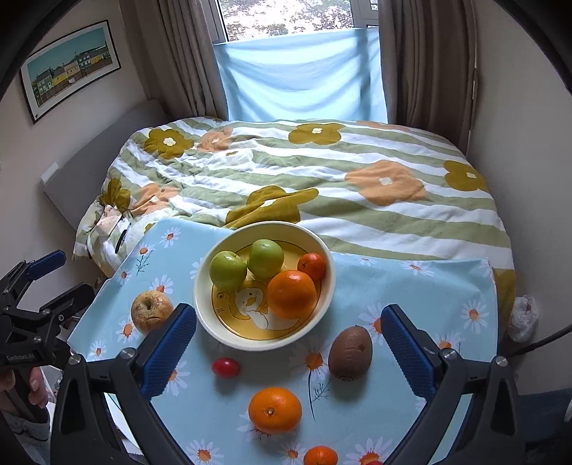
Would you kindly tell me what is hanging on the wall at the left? A framed picture
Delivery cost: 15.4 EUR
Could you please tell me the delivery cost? The delivery cost is 15.4 EUR.
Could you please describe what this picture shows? A robot gripper reaches over a table with a blue daisy-patterned cloth, holding a bowl of round fruit-like items and several loose ones, with a bed and a window behind.
The surface at <159, 254> — depth? Answer in a sentence. The camera is separated from the surface at <159, 254> by 40.0 centimeters.
Taking 56 centimeters as the threshold, is the large orange at <291, 294> beyond it from the camera? No
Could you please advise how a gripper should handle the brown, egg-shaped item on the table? Grip gently around its sides
